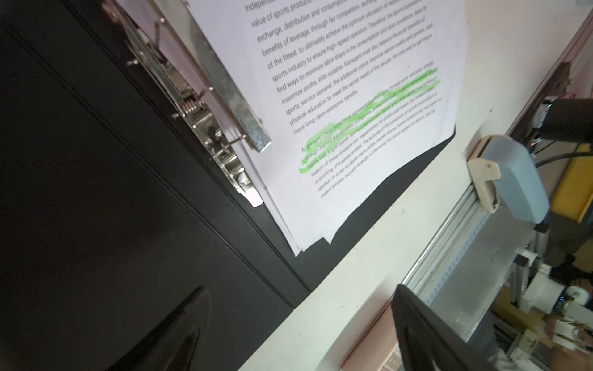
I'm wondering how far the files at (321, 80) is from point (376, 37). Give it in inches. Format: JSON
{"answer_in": 2.2}

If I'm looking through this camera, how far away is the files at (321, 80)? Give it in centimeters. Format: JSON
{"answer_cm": 13.6}

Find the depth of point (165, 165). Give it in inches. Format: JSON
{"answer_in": 4.2}

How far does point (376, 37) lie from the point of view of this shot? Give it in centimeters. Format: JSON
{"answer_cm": 14.8}

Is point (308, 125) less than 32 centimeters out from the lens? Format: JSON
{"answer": true}

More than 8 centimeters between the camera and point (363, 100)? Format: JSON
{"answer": true}

